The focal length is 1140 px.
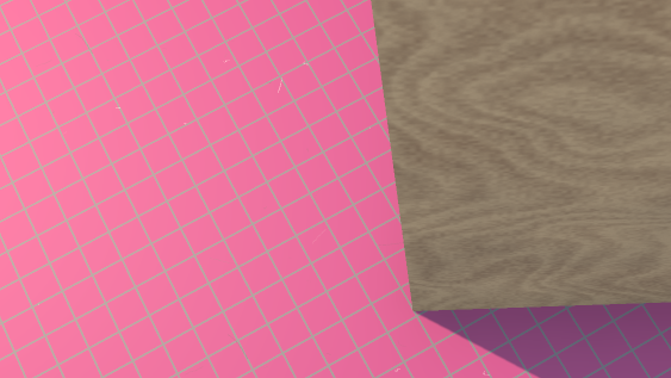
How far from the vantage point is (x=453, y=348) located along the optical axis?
0.583 metres

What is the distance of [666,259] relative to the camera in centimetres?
49.4

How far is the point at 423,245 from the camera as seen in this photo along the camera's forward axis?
466 millimetres

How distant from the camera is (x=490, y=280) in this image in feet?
1.732

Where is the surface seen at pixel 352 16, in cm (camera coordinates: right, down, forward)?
(0.9, -9.8, 64.6)

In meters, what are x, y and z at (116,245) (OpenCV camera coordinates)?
(-0.117, 0.030, 0.617)

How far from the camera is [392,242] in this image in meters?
0.603

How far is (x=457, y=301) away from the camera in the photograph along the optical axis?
0.569 metres

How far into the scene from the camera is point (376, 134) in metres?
0.622

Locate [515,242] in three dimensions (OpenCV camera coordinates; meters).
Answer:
(0.074, 0.022, 0.464)

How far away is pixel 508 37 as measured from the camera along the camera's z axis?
279mm

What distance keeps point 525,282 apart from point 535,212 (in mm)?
114

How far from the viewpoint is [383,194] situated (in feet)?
2.006
